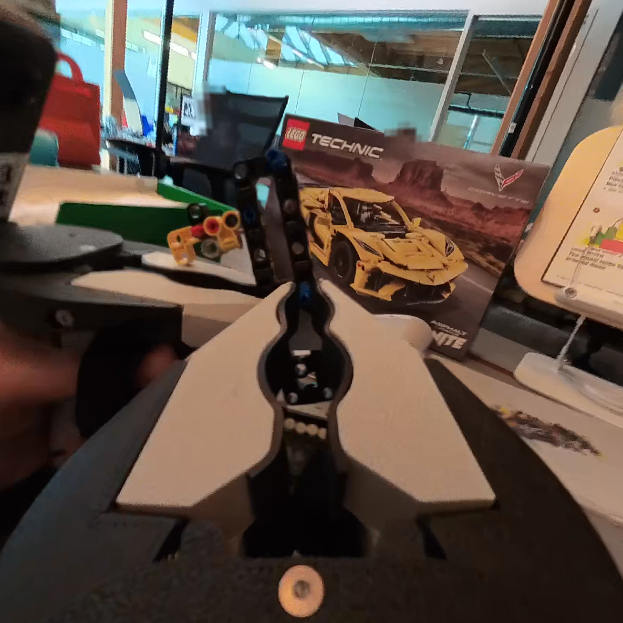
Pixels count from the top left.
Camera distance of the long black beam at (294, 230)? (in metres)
Approximately 0.148 m.

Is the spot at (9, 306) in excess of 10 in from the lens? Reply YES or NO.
NO.

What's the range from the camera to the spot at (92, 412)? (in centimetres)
Approximately 14.0 cm.

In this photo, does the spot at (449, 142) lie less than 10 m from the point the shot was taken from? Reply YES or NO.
YES.

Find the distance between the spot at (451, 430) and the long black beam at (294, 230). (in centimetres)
Approximately 9.6 cm.

